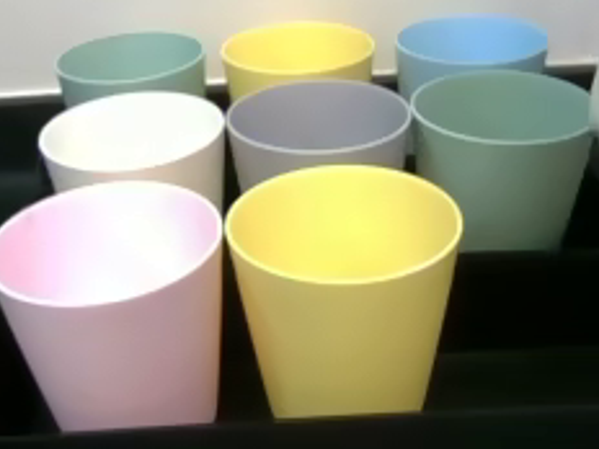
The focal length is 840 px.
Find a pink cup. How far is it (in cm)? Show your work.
Pixel: (101, 259)
Opposite edges: (101, 184), (101, 427)
Apparent size = 427 - 184 = 243 px
Actual size ≈ 8.9 cm
Distance from the camera = focal length * actual size / apparent size = 840 * 8.9 / 243 = 30.8 cm
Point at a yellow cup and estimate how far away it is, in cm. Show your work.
Pixel: (342, 230)
Opposite edges: (340, 165), (353, 413)
Apparent size = sqrt((353 - 340)^2 + (413 - 165)^2) = 248 px
Actual size ≈ 9.2 cm
Distance from the camera = focal length * actual size / apparent size = 840 * 9.2 / 248 = 31.2 cm
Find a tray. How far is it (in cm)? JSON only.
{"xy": [595, 375], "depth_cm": 34.0}
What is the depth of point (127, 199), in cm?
31.0
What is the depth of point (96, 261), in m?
0.311
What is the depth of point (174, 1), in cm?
49.9
